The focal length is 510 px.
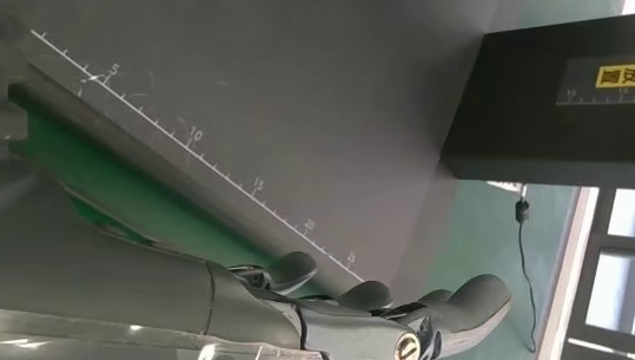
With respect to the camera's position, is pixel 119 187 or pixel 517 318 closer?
pixel 119 187

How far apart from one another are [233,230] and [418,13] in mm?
234

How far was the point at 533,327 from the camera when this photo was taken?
68.2 centimetres

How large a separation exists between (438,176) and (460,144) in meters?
0.03

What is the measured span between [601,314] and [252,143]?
3143 millimetres

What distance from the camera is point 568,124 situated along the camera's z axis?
1.214ft

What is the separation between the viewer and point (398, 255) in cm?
40.5

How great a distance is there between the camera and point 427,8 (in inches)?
16.24

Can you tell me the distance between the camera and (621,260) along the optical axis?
290.1 cm

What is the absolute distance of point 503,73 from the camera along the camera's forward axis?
43.6 cm

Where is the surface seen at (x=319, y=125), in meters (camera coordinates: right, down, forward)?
(0.003, -0.035, 0.332)

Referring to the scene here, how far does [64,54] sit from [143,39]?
3.6 centimetres

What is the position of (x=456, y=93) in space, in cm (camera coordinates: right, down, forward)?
(12.7, -7.8, 44.8)

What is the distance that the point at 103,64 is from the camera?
0.24 metres

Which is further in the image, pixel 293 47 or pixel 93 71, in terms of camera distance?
pixel 293 47

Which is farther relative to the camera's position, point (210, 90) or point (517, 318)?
point (517, 318)

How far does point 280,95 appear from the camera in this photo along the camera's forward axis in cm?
30.9

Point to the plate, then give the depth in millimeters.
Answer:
[265,99], 300 millimeters
